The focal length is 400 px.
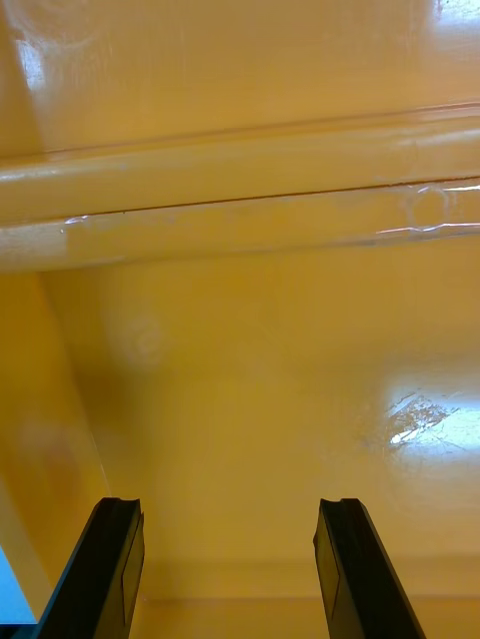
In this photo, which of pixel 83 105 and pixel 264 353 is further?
pixel 264 353

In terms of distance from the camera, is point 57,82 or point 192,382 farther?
point 192,382

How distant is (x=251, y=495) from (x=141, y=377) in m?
0.10

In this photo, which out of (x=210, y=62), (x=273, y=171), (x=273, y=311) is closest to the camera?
(x=273, y=171)

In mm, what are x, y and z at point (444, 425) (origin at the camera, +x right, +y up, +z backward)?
(117, -59, -214)

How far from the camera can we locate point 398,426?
0.708ft

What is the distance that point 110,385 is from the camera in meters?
0.21

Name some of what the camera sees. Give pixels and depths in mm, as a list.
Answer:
- yellow bin [251, 349]: 200 mm

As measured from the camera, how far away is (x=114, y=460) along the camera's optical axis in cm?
23.5

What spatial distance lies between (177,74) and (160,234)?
0.270 feet

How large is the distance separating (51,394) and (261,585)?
204 mm

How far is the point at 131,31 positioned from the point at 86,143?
4.5cm

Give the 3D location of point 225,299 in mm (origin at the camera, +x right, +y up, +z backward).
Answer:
(-3, 10, -190)

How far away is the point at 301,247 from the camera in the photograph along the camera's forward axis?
0.11 m

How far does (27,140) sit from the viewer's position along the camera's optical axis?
16.5cm

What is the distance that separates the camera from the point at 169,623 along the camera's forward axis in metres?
0.28

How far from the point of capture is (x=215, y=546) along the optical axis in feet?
0.86

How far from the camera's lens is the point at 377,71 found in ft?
0.49
